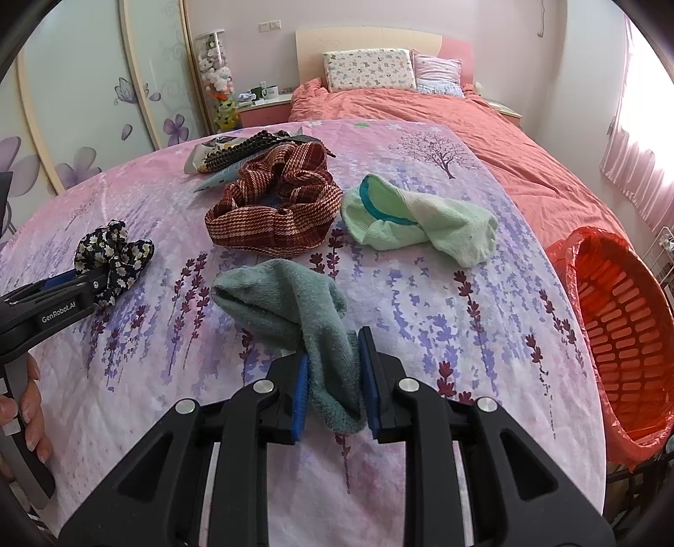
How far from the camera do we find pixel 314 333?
0.104 meters

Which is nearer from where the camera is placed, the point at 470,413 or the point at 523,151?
the point at 470,413

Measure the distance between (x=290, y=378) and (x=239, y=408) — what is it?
0.88 inches

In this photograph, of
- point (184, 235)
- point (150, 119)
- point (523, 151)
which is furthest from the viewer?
point (150, 119)

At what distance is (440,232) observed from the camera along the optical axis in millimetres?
152

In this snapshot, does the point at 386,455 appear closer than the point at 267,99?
Yes

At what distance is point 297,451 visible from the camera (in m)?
0.094

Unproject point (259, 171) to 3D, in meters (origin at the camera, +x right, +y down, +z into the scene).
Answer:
(-0.052, -0.069, 0.160)

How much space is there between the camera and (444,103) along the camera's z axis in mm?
1324

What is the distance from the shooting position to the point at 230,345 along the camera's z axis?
128 mm

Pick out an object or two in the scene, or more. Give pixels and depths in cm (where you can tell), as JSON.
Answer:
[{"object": "red liner", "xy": [624, 337]}, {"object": "red plaid scrunchie", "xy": [274, 211], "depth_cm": 14.8}, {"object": "pale green sock", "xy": [421, 223], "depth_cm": 15.7}, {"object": "grey-green sock", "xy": [287, 303], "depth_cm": 11.7}]

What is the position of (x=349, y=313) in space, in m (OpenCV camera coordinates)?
(0.007, 0.021, 0.139)

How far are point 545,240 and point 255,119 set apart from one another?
187.0 centimetres

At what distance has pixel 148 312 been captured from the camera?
14.1cm

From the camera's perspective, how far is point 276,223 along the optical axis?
148 millimetres

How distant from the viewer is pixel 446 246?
5.72 inches

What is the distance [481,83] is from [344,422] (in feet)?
8.951

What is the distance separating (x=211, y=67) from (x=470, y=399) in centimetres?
223.8
